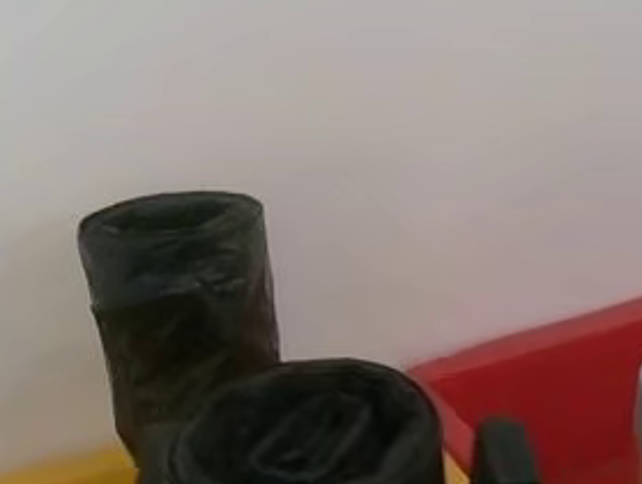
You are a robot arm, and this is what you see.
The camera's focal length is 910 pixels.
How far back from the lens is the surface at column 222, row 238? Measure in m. roughly 0.228 meters
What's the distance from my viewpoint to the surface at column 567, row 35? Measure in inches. roughly 12.9 inches
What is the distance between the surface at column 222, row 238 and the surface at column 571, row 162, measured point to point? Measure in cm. roughly 16.8 centimeters
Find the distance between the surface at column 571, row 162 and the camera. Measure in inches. roughly 13.6 inches
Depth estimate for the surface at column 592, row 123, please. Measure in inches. roughly 13.5 inches
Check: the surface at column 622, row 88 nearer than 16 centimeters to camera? no
